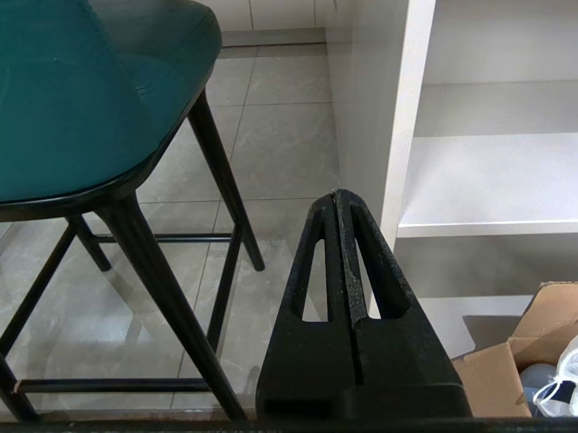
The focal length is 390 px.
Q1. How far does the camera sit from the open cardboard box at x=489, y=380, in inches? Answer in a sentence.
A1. Looking through the camera, the open cardboard box at x=489, y=380 is about 20.2 in away.

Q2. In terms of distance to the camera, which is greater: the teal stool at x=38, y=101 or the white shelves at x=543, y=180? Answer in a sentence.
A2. Of the pair the teal stool at x=38, y=101 and the white shelves at x=543, y=180, the one farther out is the white shelves.

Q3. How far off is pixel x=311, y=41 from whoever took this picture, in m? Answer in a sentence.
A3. The camera is separated from pixel x=311, y=41 by 1.936 m.

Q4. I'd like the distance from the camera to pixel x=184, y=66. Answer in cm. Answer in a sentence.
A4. The estimated depth of pixel x=184, y=66 from the camera is 42.8 cm.

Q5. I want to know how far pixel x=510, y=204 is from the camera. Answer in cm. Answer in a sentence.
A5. Pixel x=510, y=204 has a depth from the camera of 39.9 cm.

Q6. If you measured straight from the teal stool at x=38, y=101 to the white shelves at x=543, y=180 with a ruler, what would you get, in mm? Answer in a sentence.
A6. Between the teal stool at x=38, y=101 and the white shelves at x=543, y=180, the distance is 485 mm.

